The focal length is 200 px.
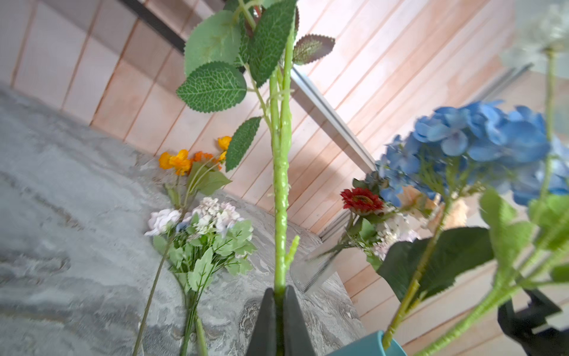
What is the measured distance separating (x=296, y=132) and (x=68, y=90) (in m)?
0.534

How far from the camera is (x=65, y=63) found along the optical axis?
0.384 m

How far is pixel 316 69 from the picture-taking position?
0.541 metres

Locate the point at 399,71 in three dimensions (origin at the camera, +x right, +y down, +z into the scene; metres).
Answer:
(0.373, -0.324, 0.613)

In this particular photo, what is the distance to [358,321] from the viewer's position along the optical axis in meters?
0.658

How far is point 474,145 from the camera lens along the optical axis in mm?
201

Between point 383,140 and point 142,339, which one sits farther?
point 383,140

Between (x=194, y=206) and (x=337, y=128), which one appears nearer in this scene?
(x=194, y=206)

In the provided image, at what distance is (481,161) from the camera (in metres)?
0.204

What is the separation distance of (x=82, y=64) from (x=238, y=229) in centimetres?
43.2

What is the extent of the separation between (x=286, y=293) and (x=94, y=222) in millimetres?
362

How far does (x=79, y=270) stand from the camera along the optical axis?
25.7 centimetres

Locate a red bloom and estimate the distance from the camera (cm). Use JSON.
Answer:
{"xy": [360, 200], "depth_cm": 47.1}

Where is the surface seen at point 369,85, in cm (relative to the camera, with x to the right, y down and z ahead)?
(28.2, -28.2, 61.4)

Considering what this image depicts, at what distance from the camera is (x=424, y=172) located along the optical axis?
0.255 metres

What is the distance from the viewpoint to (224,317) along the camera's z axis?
34.9cm

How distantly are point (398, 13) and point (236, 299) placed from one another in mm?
756

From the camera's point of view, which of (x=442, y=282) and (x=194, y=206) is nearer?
(x=442, y=282)
